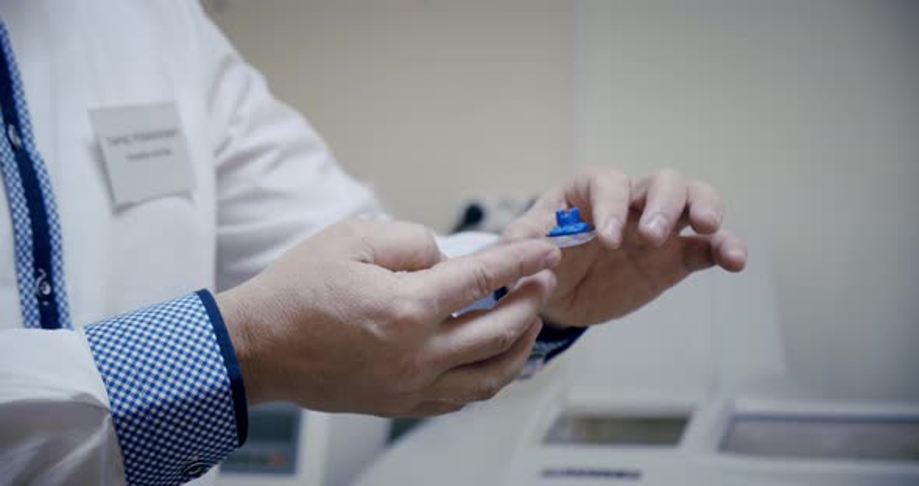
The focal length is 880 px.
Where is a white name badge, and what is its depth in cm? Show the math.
Pixel: (144, 151)
Endpoints: (112, 108), (173, 193)
Span in the image = √((173 - 112)² + (193 - 108)²) = 105 px
True span ≈ 5.3 cm
Distance from the camera = focal length × true span / span in the image = 880 × 5.3 / 105 = 44.4 cm
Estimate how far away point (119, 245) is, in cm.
42.9
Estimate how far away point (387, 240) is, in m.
0.356
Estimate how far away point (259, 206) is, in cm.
49.8
